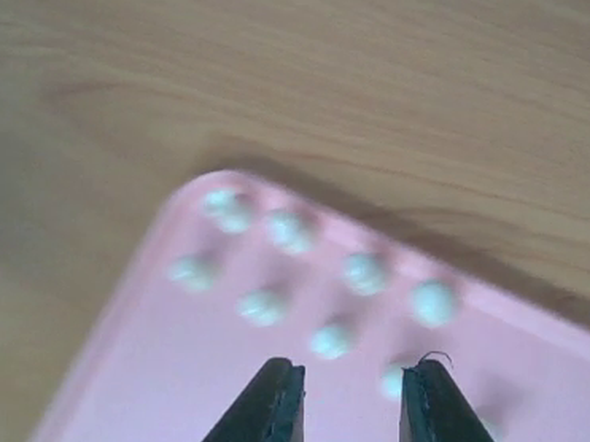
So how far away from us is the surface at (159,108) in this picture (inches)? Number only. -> 13.8
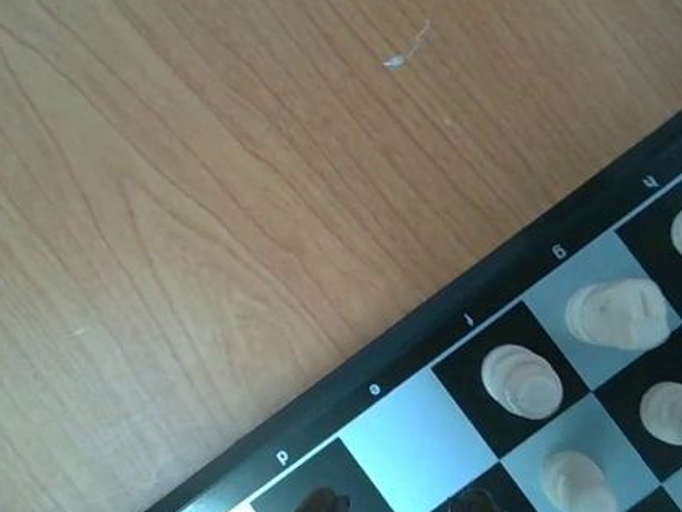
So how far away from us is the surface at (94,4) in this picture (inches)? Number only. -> 8.4
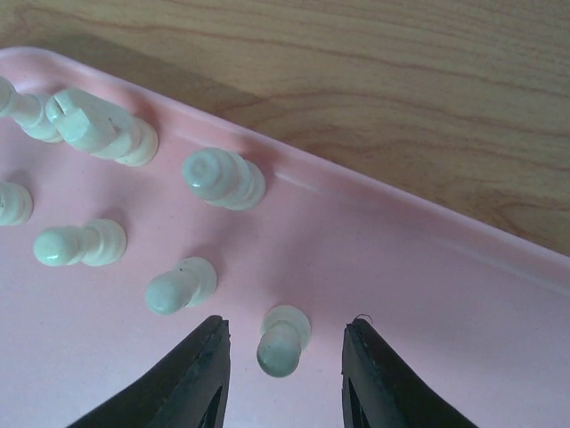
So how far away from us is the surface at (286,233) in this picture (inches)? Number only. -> 4.6
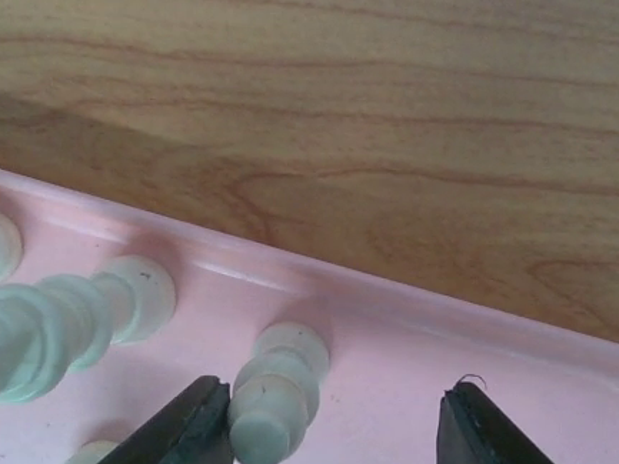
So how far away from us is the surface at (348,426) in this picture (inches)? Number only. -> 4.7
